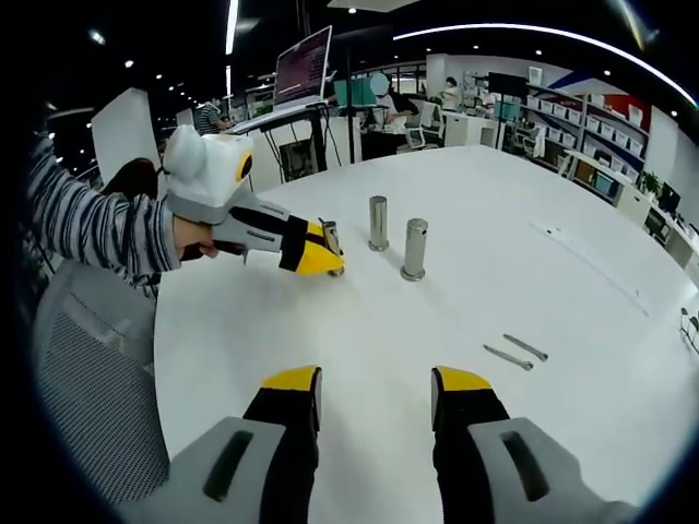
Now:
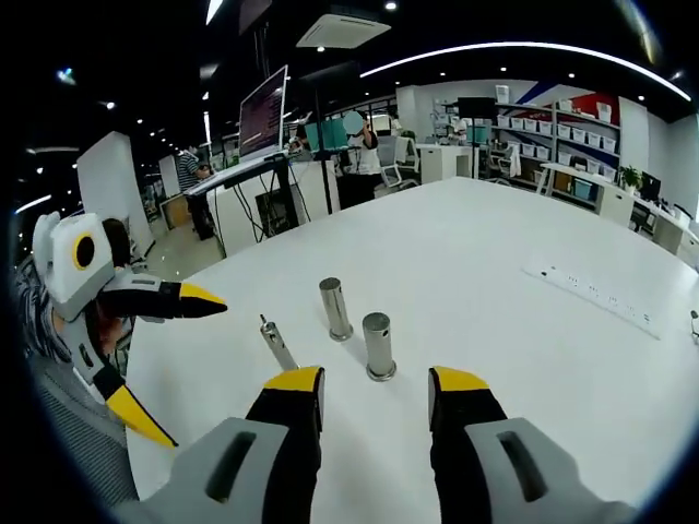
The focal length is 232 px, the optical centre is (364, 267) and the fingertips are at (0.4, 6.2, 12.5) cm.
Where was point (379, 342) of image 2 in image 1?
[418, 241]
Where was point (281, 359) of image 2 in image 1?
[335, 252]
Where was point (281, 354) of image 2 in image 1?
[335, 247]
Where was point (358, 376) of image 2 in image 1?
[392, 277]
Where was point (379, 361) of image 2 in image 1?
[413, 263]
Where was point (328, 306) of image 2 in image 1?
[373, 218]
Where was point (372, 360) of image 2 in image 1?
[408, 261]
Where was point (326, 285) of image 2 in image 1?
[374, 199]
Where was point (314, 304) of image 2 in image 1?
[353, 224]
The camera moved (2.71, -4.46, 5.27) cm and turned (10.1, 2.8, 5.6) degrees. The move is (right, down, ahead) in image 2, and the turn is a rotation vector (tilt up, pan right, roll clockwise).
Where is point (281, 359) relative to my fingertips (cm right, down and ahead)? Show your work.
Same point in image 1: (335, 252)
Lens distortion: too large to triangulate
Estimated depth ≈ 17.5 cm
Right of the camera ≈ -7.0 cm
Down from the camera ≈ 7.8 cm
From the fingertips = (right, down, depth) - fingertips = (-7.0, 7.8, 17.5) - (0.4, 6.2, 12.5) = (-7.4, 1.6, 5.0) cm
If I closed now, would that point be between the fingertips? no
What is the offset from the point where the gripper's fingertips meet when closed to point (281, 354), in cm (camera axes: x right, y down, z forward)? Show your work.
Same point in image 1: (335, 247)
Lens distortion: too large to triangulate
Estimated depth ≈ 17.1 cm
Right of the camera ≈ -6.8 cm
Down from the camera ≈ 7.1 cm
From the fingertips = (right, down, depth) - fingertips = (-6.8, 7.1, 17.1) - (0.4, 6.2, 12.5) = (-7.2, 0.9, 4.6) cm
If I closed now, would that point be between the fingertips? no
